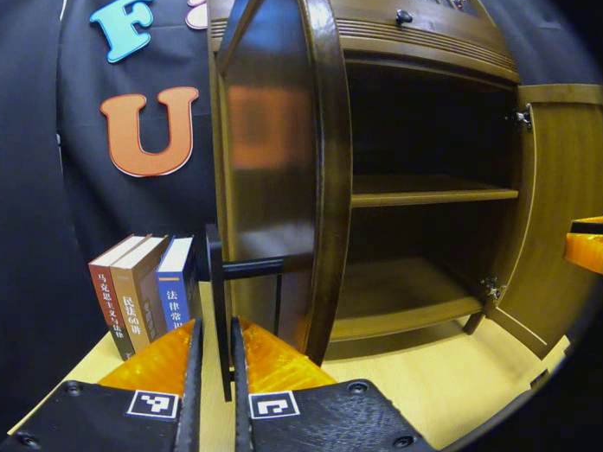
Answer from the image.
(1) Estimate depth: pixel (136, 252).
Solution: Roughly 39.2 centimetres.
(2) Is pixel (448, 183) more than 20 centimetres from where the picture was taken?
Solution: Yes.
(3) What's the spatial distance between pixel (77, 350) and pixel (136, 252)?
Solution: Roughly 67.2 centimetres.
(4) How much is the distance from pixel (86, 54) to pixel (448, 183)?
Solution: Roughly 102.3 centimetres.
(5) i need the depth for pixel (130, 209)
Solution: Roughly 69.7 centimetres.
(6) What's farther from the viewpoint: pixel (77, 350) or pixel (332, 234)?
Solution: Pixel (77, 350).
(7) In three-dimensional space, how far apart are pixel (332, 234) and pixel (130, 209)?
Solution: Roughly 77.0 centimetres.
(8) What's the z-distance of pixel (157, 36) from the camera?
Solution: Roughly 53.3 centimetres.
